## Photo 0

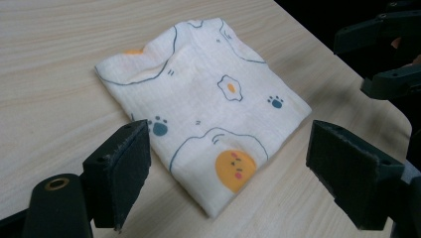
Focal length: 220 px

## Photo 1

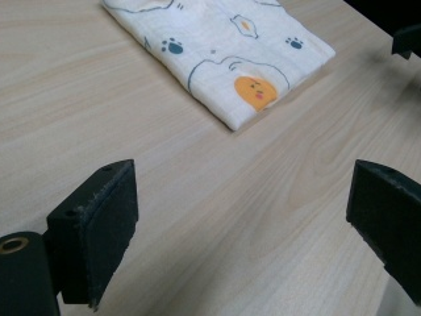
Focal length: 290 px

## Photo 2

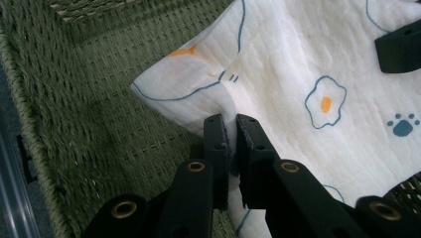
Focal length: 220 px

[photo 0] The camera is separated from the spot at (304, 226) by 16.7 cm.
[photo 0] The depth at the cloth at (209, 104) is 18.1 cm.
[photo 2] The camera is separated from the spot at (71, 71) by 22.7 cm.
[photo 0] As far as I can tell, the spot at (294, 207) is 17.3 cm from the camera.
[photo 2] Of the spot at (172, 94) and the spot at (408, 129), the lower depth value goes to the spot at (172, 94).
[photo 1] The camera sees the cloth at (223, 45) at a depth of 21.8 cm.
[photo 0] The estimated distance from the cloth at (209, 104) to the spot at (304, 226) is 12.2 cm.
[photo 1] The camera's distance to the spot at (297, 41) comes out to 25.4 cm.
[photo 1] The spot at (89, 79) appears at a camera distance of 17.3 cm.
